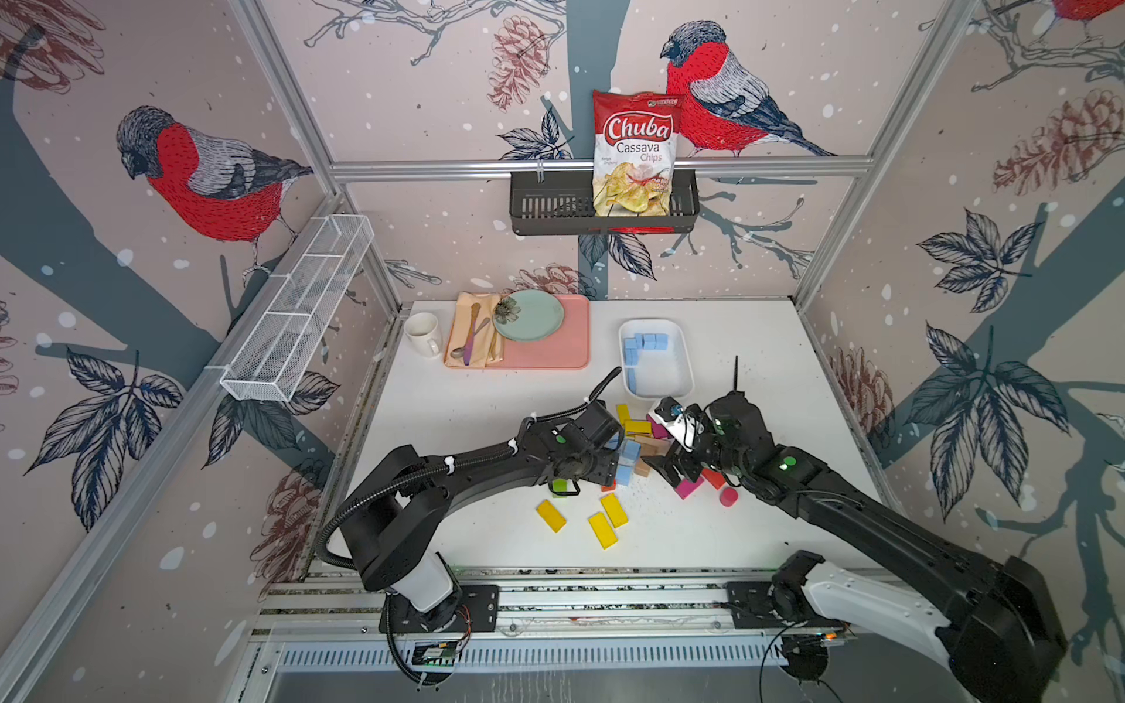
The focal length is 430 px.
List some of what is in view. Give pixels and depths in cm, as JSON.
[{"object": "purple handled spoon", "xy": [476, 307], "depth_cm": 121.1}, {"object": "yellow block", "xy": [556, 522], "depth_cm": 83.9}, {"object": "yellow block", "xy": [616, 513], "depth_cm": 85.0}, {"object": "yellow block", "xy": [605, 534], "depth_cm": 82.6}]
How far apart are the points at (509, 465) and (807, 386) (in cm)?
82.5
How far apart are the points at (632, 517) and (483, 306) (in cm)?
68.4
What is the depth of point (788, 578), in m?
0.655
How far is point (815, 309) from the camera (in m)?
1.214
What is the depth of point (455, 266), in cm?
116.9
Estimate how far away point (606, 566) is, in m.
0.809
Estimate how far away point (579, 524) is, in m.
0.837
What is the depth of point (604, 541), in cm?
82.0
